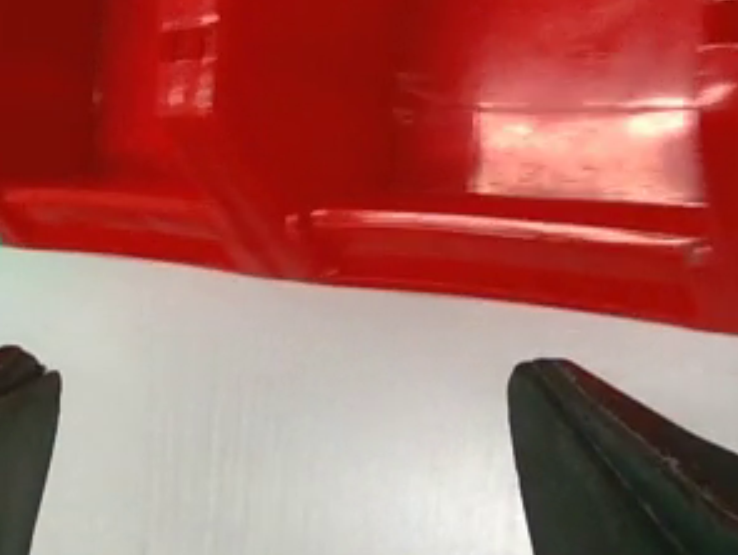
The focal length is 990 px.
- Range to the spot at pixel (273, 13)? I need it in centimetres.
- 23.1 cm.
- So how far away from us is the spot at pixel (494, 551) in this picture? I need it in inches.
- 11.0 in.
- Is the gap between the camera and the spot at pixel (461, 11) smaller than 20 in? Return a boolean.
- True
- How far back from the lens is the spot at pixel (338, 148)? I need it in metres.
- 0.257 m.
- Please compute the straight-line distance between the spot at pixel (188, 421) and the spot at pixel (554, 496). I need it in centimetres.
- 22.1 cm.
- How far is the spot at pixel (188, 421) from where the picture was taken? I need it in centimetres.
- 33.4 cm.
